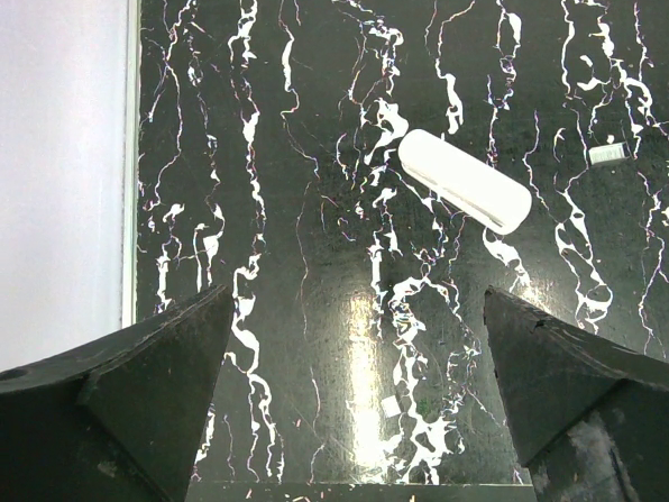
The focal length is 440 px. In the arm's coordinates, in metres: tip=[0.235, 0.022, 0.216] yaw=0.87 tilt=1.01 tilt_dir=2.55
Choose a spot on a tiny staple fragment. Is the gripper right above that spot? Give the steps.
Tiny staple fragment: pixel (606, 154)
Going straight down, the gripper lands at: (398, 295)
Gap right in the image ~ 0.163 m
Gap up in the image ~ 0.110 m
Image right, in the arm's axes = (cos(yaw), sin(yaw)) = (cos(0.87), sin(0.87)) = (0.645, 0.764)
Image up, in the arm's axes = (-sin(yaw), cos(yaw)) = (-0.764, 0.645)
Move = gap right * image right + gap up * image up = 0.163 * (0.645, 0.764) + 0.110 * (-0.764, 0.645) = (0.021, 0.195) m
Target = tip + move = (0.235, 0.022) + (0.021, 0.195) = (0.256, 0.217) m
Distance to move = sqrt(0.021**2 + 0.195**2) = 0.196 m
Lined up (within 0.02 m)? 0.196 >= 0.02, so no
